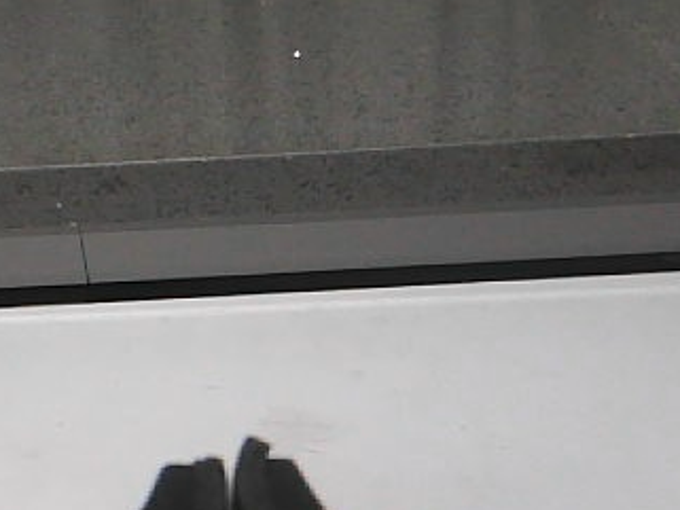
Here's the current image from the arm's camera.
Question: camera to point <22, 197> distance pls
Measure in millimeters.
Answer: 582

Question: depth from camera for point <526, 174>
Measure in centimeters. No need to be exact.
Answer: 60

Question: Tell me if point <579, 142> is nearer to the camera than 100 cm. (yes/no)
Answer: Yes

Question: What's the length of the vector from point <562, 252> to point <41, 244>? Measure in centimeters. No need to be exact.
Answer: 31

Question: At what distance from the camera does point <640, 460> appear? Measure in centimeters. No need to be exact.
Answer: 51

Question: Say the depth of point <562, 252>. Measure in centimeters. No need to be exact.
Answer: 65

